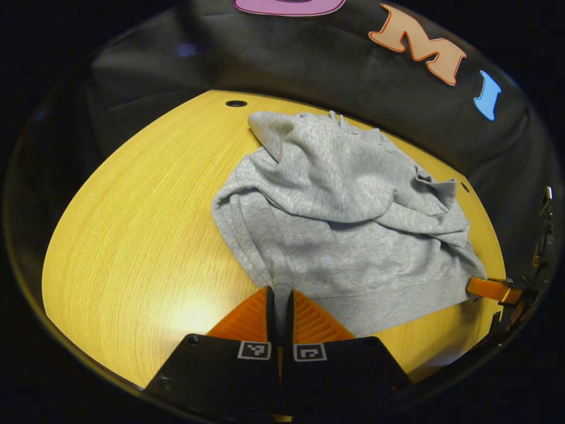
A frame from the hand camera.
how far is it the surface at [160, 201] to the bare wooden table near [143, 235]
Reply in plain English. Somewhere around 2.0 in.
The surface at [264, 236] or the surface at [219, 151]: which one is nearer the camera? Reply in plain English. The nearer one is the surface at [264, 236].
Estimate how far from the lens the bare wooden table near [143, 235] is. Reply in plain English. Depth: 6.1 in.
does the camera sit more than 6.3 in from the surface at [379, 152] Yes.
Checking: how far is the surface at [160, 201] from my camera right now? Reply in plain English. Roughly 7.2 in from the viewpoint.
